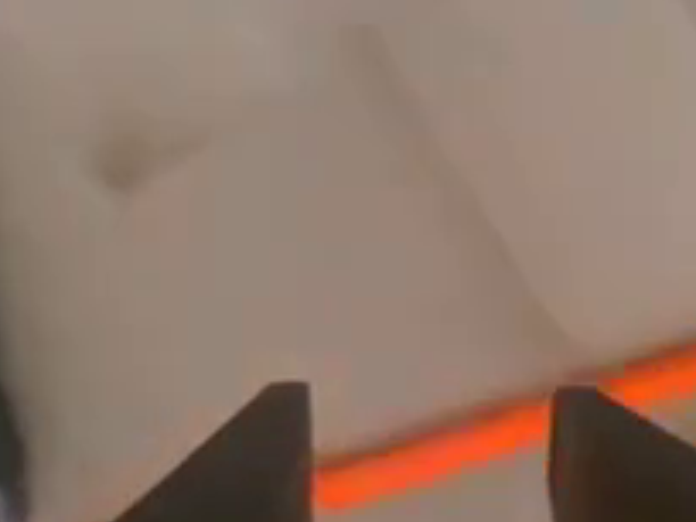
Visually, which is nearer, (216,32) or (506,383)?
(216,32)

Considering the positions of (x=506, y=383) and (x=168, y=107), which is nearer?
(x=168, y=107)

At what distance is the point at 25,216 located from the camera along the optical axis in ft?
0.58

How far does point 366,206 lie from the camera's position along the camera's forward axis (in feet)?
0.61

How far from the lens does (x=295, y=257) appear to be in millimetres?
187

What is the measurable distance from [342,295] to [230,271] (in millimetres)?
20

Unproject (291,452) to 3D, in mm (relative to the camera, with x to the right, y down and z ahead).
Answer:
(-4, 15, 88)

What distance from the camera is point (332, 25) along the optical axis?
0.573ft

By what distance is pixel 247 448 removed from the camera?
3.39 inches

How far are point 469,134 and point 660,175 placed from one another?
0.04m

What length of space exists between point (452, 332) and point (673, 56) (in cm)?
6.1

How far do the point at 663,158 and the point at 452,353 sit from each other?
5.0cm

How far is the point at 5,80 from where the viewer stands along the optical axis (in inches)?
6.61

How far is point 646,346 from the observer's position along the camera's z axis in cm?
20.7

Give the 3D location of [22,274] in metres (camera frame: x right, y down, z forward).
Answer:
(-0.053, 0.002, 0.179)

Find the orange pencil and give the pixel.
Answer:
(632, 390)

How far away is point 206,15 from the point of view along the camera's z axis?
17.0 cm
